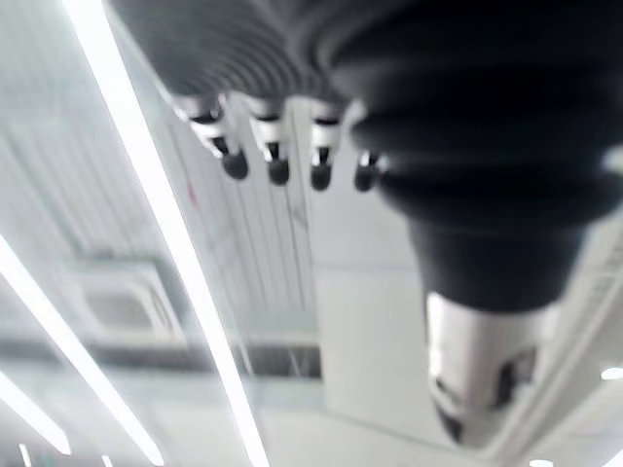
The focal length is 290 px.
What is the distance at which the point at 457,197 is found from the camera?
0.190ft

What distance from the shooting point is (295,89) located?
66 millimetres

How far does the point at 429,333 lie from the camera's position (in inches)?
4.02

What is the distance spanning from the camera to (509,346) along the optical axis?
0.079 metres

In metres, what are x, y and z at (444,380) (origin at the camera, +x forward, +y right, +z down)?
(0.091, 0.039, 0.044)

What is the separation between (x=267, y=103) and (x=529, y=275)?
7.6 cm

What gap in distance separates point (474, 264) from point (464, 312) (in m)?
0.024

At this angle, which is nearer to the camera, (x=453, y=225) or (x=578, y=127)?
(x=578, y=127)

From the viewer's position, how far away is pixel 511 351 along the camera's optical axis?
79 mm

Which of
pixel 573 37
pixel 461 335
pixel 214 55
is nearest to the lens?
pixel 573 37

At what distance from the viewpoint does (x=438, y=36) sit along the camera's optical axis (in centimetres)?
4.0

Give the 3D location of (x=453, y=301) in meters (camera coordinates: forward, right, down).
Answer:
(0.080, 0.037, 0.017)

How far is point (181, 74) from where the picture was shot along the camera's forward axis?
68 millimetres

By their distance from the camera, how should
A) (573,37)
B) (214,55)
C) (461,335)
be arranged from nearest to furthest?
(573,37)
(214,55)
(461,335)

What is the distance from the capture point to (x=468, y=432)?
0.320ft

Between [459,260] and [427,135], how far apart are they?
0.096 ft

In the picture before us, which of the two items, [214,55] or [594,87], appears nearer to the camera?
[594,87]

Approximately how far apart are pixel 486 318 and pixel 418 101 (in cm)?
5.8

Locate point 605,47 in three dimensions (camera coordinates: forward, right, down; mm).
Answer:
(37, 37, -25)

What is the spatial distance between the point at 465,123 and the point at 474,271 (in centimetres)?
3.5

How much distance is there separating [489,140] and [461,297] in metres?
0.042

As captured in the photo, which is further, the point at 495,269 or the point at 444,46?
the point at 495,269

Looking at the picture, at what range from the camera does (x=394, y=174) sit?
6.4 cm
